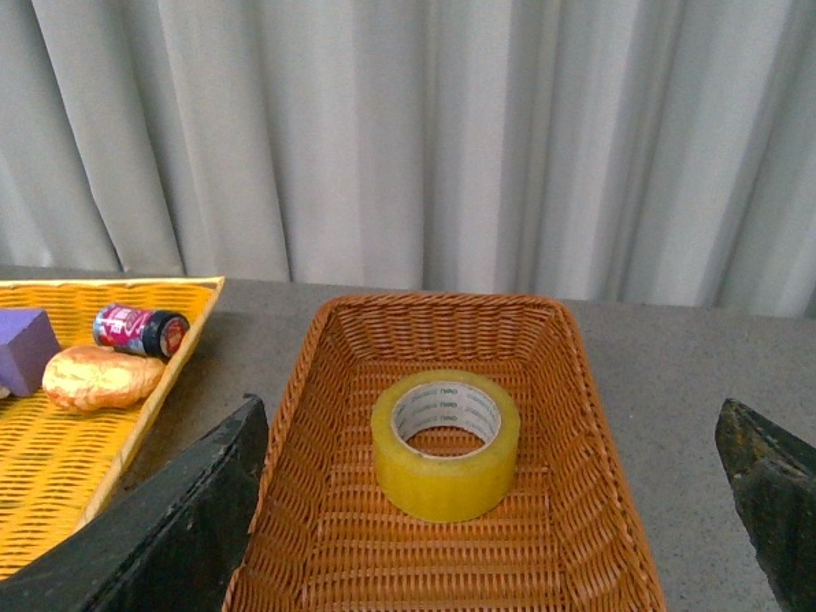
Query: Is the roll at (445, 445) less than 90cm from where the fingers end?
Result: Yes.
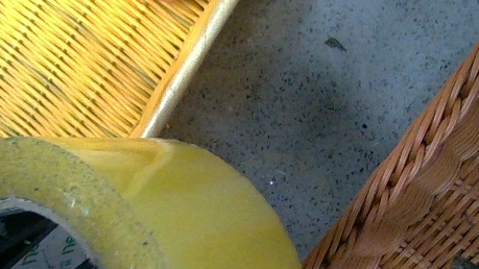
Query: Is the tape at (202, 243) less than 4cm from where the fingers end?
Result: Yes.
